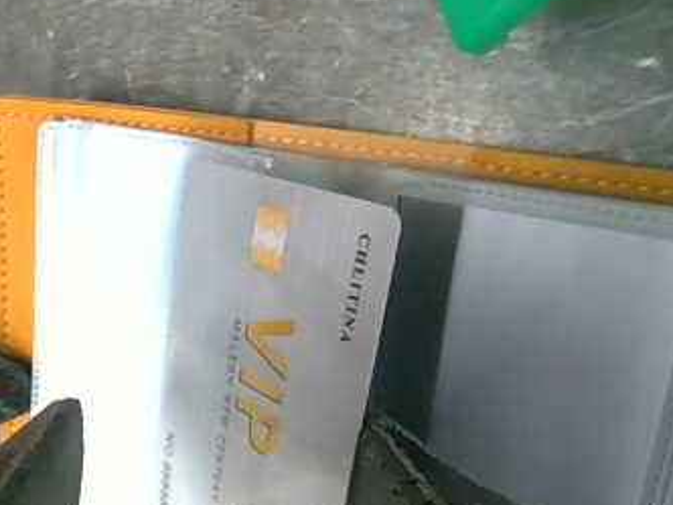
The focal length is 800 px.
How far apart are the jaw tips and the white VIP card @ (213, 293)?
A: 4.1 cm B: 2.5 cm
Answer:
B
